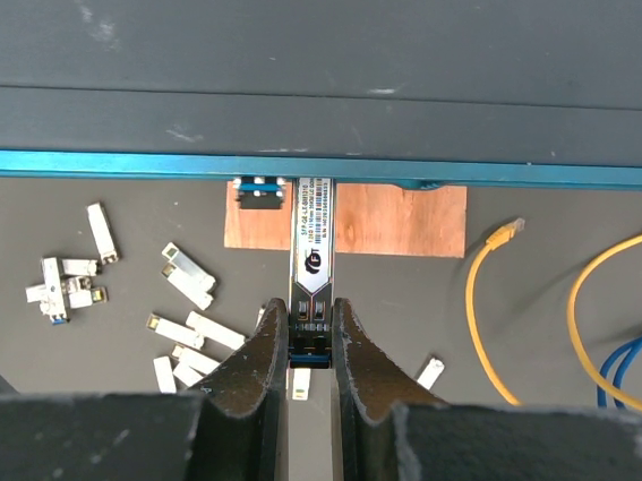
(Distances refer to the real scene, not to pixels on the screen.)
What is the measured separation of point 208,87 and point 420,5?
0.194 feet

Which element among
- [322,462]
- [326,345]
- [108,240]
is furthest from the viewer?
[108,240]

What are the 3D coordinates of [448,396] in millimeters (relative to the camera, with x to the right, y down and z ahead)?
(122, 149, 419)

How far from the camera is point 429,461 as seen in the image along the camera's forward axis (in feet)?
0.114

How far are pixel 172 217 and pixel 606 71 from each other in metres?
0.364

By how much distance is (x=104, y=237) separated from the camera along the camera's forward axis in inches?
15.88

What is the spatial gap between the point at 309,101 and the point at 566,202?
393mm

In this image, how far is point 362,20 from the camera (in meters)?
0.115

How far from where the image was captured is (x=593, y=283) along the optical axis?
16.71 inches

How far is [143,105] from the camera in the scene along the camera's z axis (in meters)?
0.112

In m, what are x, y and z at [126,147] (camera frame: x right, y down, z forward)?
(-0.049, -0.023, 0.112)

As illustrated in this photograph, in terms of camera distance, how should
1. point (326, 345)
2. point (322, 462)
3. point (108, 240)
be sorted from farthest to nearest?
point (108, 240) > point (326, 345) > point (322, 462)

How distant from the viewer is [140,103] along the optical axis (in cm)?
11.2

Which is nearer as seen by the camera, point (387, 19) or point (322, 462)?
point (322, 462)

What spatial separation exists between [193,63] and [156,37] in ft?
0.036

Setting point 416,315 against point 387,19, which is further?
point 416,315

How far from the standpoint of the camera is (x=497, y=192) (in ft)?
1.387

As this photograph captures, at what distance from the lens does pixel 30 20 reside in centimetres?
10.9

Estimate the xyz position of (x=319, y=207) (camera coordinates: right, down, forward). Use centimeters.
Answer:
(0.0, -1.0, 13.3)

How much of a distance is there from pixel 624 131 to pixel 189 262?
1.162 feet

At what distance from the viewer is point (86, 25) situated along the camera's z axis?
0.110 m

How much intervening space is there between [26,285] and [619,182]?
458mm

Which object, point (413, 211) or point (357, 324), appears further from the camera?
point (413, 211)
